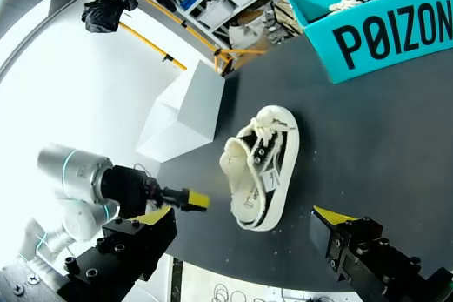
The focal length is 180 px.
Input: If the camera rolled a full turn around its lens axis, which side of the image would the teal shoebox be on, right or left?
1) left
2) right
Output: 2) right
Input: If someone blew on the teal shoebox from the side facing away from the middle of the photo, which way would it drift in the image, right or left?
1) right
2) left
Output: 2) left
Input: Suppose a haze effect is added that grows stronger toward the top of the picture; which of the shoe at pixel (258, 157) or the teal shoebox looks hazier?
1) the teal shoebox
2) the shoe
Output: 1) the teal shoebox
